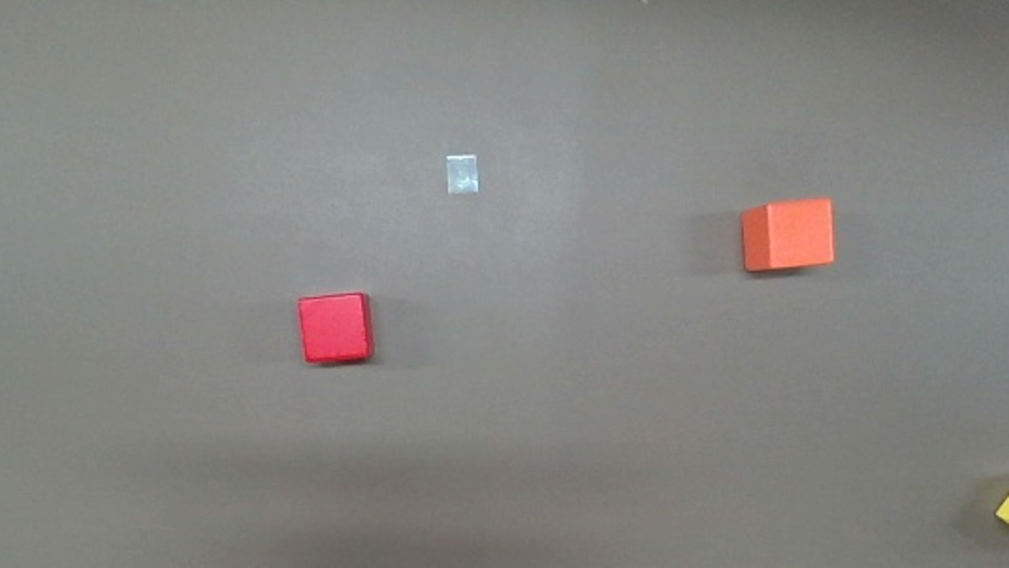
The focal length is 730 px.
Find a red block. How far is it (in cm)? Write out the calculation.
Position in the image: (336, 322)
Opposite edges: (302, 332), (371, 325)
Size in the image = √((371 - 302)² + (332 - 325)²) = 69 px
True size ≈ 5.2 cm
Depth = focal length × true size / size in the image = 730 × 5.2 / 69 = 55.0 cm
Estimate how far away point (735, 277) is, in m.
0.593
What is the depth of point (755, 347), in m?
0.600
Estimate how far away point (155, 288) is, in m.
0.586
